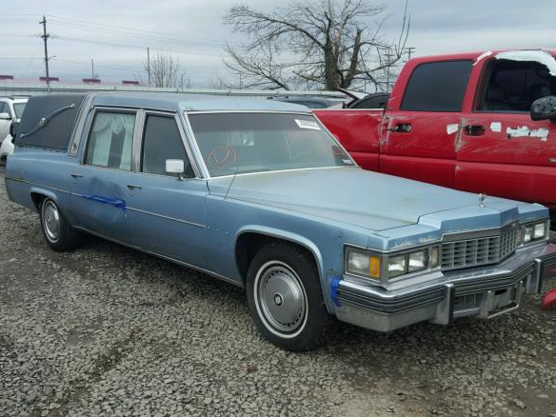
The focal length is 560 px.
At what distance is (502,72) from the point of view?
5.26 metres

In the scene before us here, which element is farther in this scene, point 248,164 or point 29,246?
point 29,246

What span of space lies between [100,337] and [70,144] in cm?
247

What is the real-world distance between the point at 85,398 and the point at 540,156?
4003mm

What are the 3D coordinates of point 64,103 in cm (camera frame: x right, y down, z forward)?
(-230, -113, 604)

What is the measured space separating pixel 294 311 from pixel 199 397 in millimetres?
794

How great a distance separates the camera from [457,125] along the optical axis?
5316 mm

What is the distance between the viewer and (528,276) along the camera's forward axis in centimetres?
360

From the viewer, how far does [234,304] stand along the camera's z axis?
4576 mm

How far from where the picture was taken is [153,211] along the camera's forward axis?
14.7ft

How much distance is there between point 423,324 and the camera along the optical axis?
4.19 meters

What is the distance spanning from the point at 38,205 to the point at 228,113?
9.66 ft

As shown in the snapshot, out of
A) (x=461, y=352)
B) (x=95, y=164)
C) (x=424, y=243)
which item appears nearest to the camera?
(x=424, y=243)

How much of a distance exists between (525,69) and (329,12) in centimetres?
2425

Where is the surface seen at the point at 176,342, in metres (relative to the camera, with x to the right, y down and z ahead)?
(-0.70, 0.92, 3.86)

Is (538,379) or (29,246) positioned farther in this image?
(29,246)

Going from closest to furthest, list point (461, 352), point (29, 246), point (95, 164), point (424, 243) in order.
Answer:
1. point (424, 243)
2. point (461, 352)
3. point (95, 164)
4. point (29, 246)

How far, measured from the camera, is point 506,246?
11.6ft

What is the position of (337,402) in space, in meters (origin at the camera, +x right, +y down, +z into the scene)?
(0.33, 1.07, 3.10)

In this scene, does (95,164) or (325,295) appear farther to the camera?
(95,164)

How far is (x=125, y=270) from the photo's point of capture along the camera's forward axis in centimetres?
547

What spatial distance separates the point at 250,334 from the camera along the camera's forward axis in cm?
397

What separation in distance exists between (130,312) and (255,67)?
26002 mm
